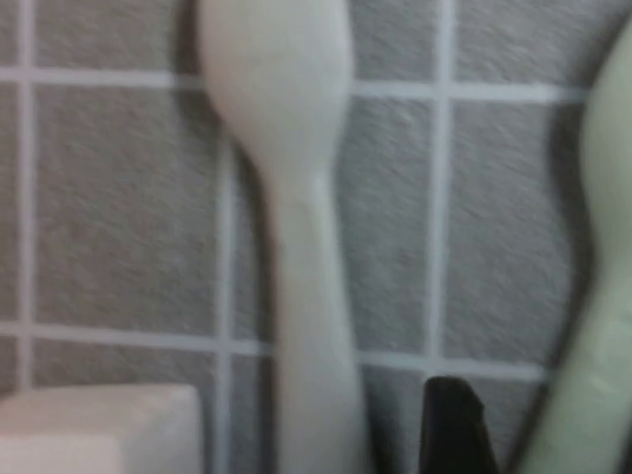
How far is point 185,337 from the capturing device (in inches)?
6.01

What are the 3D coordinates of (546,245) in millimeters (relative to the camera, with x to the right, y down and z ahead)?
(45, 2, 140)

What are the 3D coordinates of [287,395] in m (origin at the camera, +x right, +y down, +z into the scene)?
(-0.006, 0.032, 0.142)

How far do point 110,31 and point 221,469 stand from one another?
0.321ft

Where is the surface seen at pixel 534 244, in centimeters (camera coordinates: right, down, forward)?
(4.3, 0.2, 14.0)

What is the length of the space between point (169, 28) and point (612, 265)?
0.330 ft

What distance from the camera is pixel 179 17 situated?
151 mm

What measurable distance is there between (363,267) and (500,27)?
0.177 ft

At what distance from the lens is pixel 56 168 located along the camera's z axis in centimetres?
15.7

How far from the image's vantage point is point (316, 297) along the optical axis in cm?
13.9

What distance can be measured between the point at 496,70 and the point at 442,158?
2.0 cm

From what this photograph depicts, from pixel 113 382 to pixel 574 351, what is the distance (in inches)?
3.77

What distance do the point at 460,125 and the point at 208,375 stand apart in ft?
0.243

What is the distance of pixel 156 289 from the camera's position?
15.3cm

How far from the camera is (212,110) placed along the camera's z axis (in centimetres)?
15.0

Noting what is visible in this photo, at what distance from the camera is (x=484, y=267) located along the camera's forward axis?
14.2 cm

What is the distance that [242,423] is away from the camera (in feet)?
0.496

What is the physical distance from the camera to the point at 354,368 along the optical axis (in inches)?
5.55
